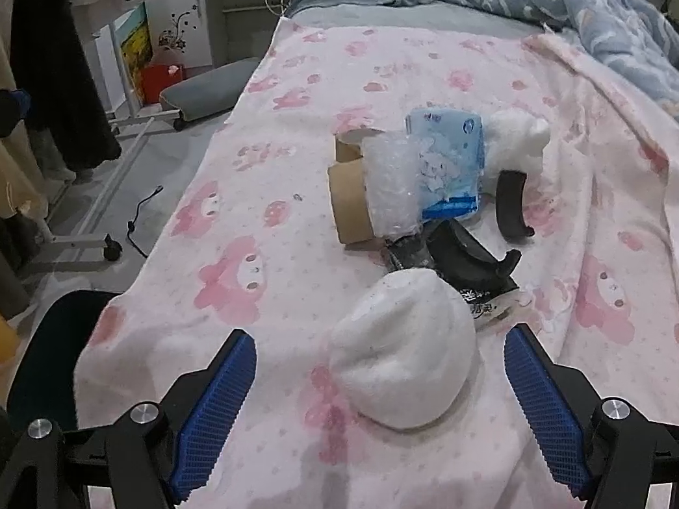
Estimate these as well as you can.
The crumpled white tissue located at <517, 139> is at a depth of 27.0 cm.
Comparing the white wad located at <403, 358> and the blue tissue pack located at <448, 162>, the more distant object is the blue tissue pack.
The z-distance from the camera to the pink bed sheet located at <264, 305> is 21.6 cm.
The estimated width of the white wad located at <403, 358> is 6.7 cm.
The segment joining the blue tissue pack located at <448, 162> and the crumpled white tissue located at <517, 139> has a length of 5.7 cm.
